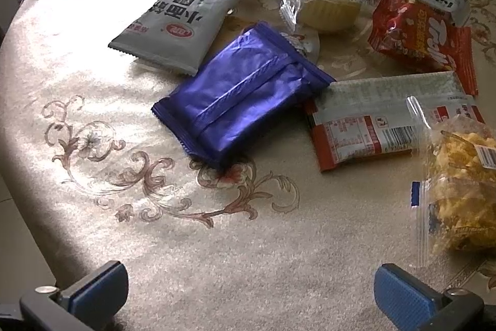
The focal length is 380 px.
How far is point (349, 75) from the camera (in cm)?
27.2
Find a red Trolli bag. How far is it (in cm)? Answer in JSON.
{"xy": [425, 36], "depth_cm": 27.0}
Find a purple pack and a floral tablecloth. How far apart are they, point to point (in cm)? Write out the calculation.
Purple pack: pixel (244, 92), depth ~ 23.9 cm
Floral tablecloth: pixel (156, 180), depth ~ 23.1 cm
Difference across the image ~ 7.8 cm
Depth difference = 23.9 - 23.1 = 0.8 cm
Total distance = sqrt(difference across the image**2 + depth difference**2) = sqrt(7.8**2 + 0.8**2) = 7.8 cm
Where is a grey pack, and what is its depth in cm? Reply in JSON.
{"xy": [181, 22], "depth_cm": 26.5}
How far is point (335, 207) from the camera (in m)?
0.217
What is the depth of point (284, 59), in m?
0.245
